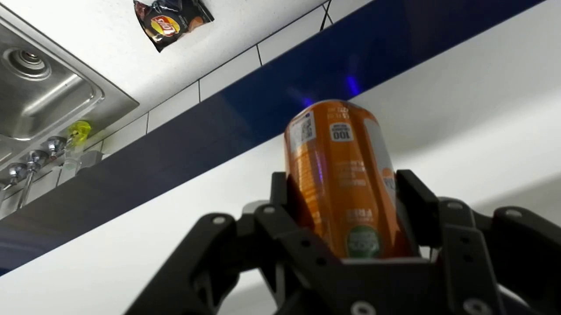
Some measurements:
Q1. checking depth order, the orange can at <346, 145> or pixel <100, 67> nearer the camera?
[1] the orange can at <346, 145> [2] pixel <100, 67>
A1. 1

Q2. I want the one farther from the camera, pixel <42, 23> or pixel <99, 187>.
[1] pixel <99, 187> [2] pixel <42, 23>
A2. 2

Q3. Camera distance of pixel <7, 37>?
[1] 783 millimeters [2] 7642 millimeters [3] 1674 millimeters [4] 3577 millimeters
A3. 1

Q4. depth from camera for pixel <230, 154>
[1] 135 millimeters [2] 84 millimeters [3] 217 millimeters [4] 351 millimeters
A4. 3

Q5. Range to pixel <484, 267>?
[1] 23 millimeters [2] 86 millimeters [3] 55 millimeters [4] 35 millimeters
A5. 2

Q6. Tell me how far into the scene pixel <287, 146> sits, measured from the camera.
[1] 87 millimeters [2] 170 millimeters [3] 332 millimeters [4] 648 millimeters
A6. 2

